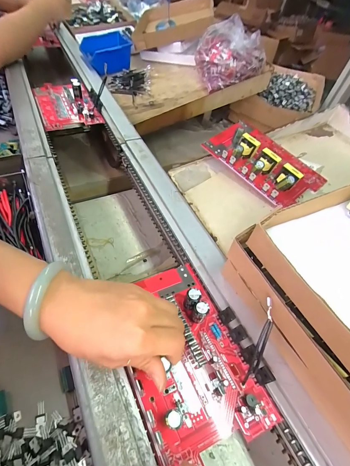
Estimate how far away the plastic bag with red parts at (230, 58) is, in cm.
61.5
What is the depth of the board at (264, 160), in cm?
43.4
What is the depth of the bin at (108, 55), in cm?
71.3
